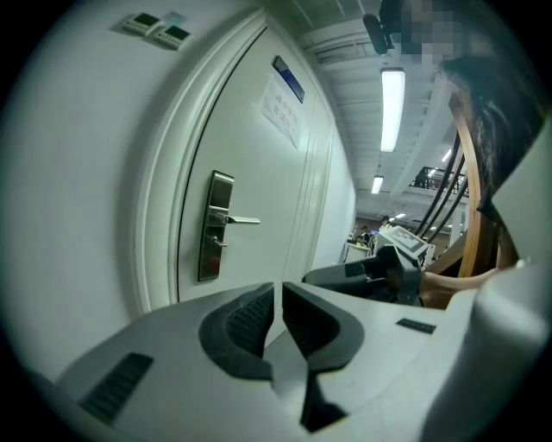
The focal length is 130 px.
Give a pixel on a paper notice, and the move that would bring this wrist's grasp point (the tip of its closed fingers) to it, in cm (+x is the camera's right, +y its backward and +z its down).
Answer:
(284, 106), offset (2.5, -36.9, -56.9)

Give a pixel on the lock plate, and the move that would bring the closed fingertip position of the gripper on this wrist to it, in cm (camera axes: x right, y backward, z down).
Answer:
(214, 227), offset (-18.4, -23.6, -3.3)

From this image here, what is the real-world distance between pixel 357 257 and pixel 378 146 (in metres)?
2.158

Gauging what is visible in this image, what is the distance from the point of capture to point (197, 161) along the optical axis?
0.283m

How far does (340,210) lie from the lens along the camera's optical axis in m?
1.759

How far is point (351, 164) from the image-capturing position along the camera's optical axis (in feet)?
6.986

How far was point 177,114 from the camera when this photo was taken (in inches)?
7.73

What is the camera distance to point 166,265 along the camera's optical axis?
0.257 meters

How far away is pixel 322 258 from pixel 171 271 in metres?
1.448

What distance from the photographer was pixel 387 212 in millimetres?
3402

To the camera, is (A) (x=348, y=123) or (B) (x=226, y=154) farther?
(A) (x=348, y=123)

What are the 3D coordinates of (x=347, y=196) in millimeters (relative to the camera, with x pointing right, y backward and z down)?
(1220, -2083, -415)

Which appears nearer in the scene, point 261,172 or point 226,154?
point 226,154

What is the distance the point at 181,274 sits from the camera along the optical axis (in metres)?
0.295

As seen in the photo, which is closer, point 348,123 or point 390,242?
point 390,242

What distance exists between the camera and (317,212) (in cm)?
97.6

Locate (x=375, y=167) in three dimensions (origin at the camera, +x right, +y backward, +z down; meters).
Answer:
(2.056, -2.222, -1.111)

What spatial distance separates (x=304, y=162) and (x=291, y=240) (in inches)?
17.70

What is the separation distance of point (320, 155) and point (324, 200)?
0.346 meters
